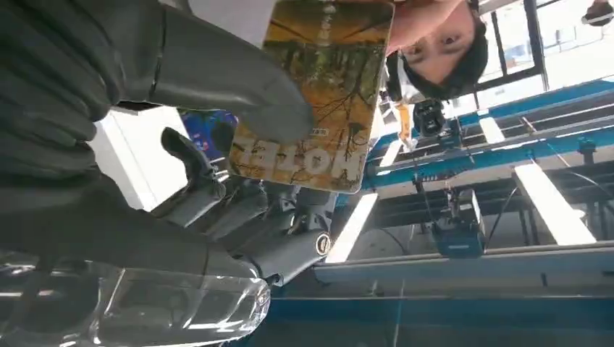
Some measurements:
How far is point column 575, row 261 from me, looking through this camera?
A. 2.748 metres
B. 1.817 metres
B. 1.817 metres
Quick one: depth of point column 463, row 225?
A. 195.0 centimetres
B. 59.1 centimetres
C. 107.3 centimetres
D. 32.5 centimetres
A. 195.0 centimetres
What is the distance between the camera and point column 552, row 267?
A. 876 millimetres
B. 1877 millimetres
B. 1877 millimetres
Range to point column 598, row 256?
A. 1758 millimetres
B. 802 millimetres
A. 1758 millimetres
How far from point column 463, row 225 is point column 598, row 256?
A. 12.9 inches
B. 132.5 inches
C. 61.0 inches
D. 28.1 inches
D. 28.1 inches
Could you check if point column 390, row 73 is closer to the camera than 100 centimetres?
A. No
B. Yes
A. No
